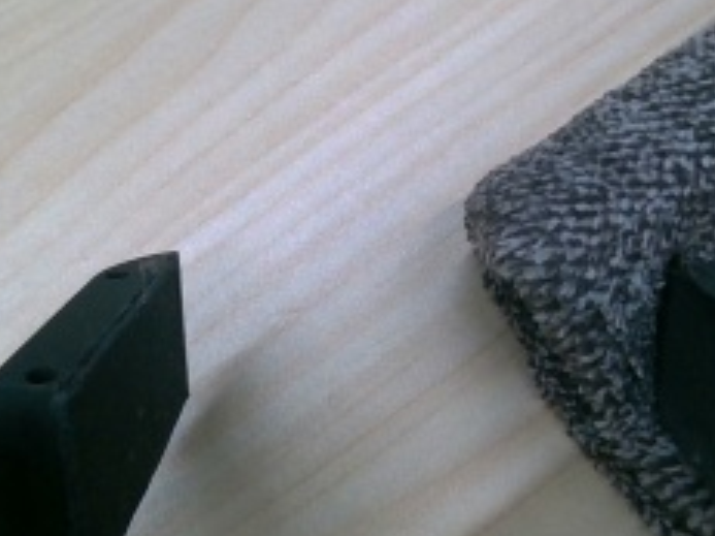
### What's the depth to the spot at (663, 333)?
8.7 centimetres.

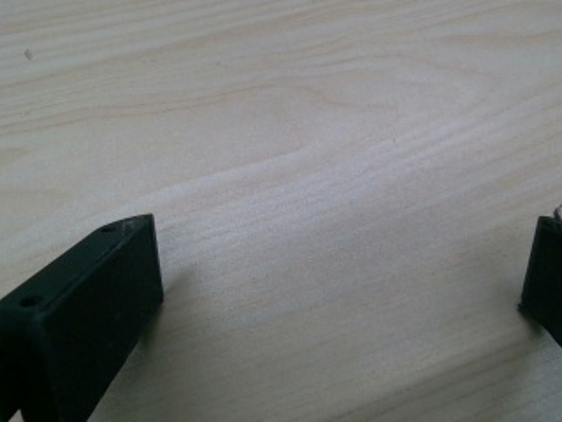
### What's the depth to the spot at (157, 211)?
11.5 centimetres.

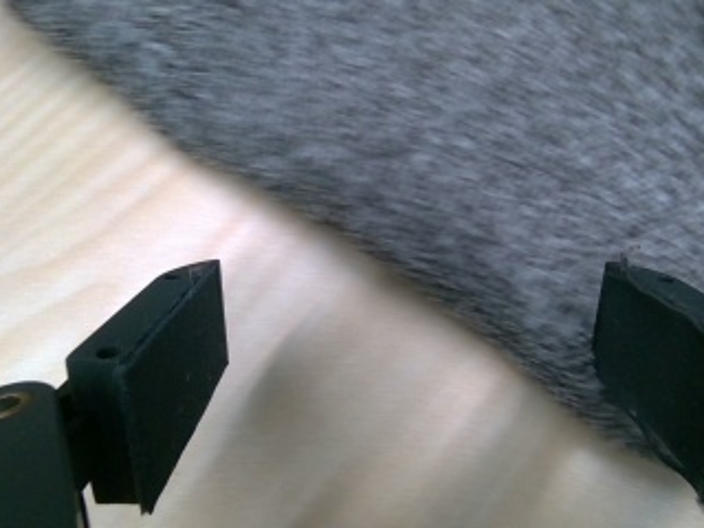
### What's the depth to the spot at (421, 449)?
10.6 centimetres.

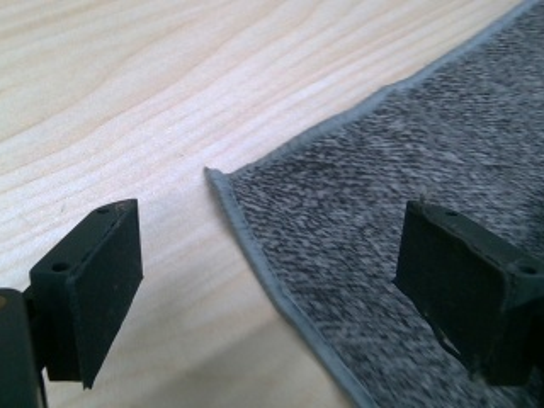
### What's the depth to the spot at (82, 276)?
6.3 centimetres.

